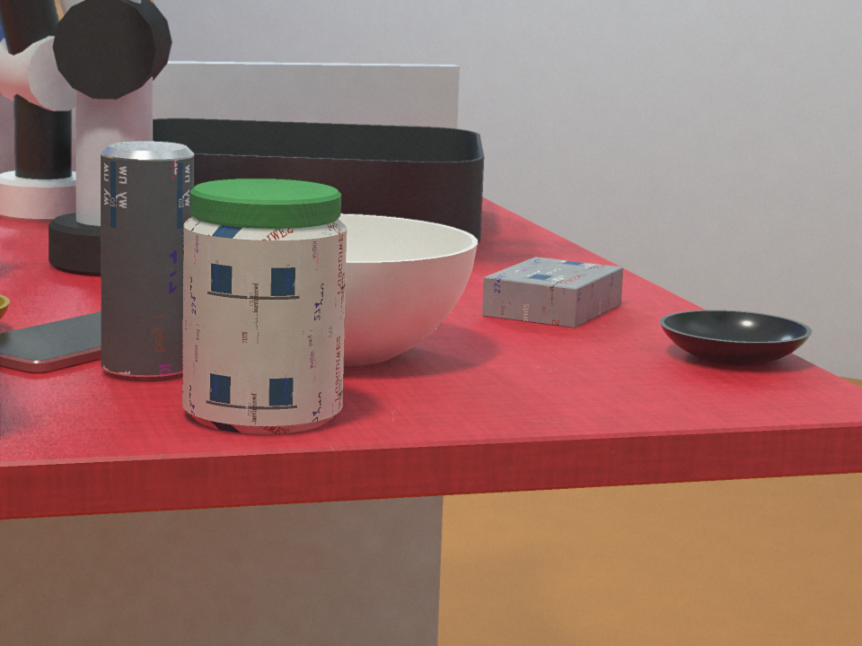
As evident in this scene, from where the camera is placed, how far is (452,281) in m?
1.128

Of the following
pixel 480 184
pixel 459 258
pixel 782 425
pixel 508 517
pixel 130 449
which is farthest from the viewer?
pixel 508 517

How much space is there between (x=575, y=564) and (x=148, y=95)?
147.5 centimetres

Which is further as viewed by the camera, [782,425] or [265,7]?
[265,7]

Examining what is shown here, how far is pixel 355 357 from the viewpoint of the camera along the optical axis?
1131 millimetres

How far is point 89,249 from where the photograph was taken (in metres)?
1.382

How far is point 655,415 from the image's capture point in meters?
1.058

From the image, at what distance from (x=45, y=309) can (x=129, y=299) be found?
0.216 m

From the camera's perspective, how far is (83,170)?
4.582ft

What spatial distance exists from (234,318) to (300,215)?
6.3 cm

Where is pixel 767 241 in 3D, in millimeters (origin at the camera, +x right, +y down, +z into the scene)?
(698, -169, 3924)

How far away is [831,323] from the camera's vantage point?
3886 mm

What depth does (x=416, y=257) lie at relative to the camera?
123.1 centimetres

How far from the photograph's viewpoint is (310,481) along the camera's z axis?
97.5 cm

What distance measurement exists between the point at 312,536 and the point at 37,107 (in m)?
0.615

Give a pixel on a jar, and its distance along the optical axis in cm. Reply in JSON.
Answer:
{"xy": [263, 305], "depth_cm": 97.3}

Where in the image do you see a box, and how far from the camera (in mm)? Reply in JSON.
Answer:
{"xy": [552, 292], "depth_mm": 1275}

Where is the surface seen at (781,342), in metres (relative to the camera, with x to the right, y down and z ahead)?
(0.215, 0.012, 1.161)
